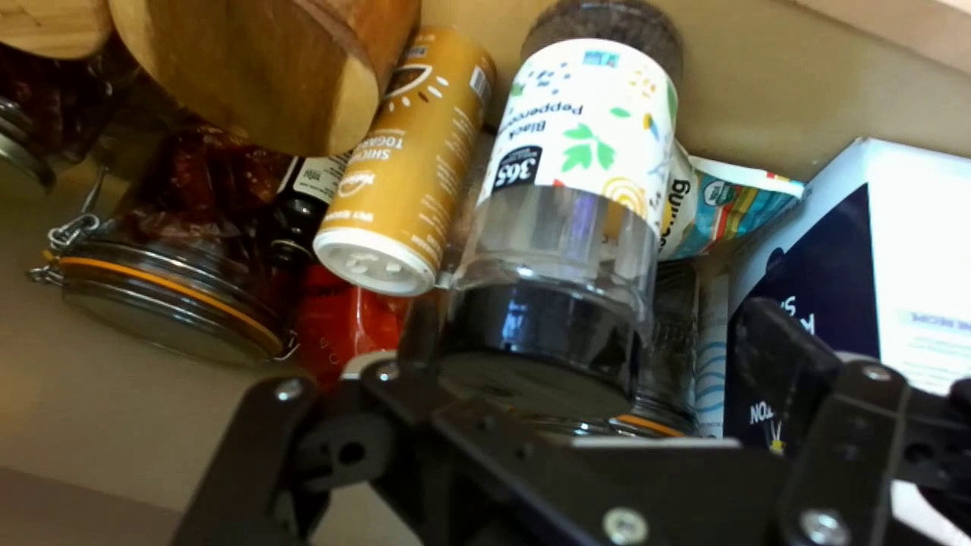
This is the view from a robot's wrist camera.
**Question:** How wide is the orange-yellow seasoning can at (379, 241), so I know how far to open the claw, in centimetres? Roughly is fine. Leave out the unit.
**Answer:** 4

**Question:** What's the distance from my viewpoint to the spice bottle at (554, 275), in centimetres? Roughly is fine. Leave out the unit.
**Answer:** 16

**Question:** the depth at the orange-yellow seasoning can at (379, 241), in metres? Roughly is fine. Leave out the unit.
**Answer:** 0.20

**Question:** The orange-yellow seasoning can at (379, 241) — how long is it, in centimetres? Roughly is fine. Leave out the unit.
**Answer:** 12

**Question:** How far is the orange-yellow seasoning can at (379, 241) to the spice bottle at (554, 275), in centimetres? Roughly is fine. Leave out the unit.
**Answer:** 7

